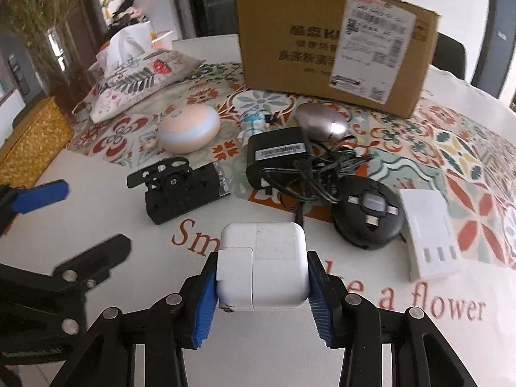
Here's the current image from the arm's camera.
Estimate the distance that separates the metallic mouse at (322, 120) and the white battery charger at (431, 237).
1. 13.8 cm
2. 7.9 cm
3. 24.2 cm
1

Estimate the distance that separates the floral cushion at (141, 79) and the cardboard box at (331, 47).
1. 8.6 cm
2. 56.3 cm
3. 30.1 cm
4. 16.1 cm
3

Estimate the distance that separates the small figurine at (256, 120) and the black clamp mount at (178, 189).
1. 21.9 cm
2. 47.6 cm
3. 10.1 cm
3

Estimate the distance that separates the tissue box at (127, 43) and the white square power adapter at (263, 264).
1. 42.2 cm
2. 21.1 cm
1

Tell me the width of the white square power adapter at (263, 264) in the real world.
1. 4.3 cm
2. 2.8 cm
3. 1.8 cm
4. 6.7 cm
1

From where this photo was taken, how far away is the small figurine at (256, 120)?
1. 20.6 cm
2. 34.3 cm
1

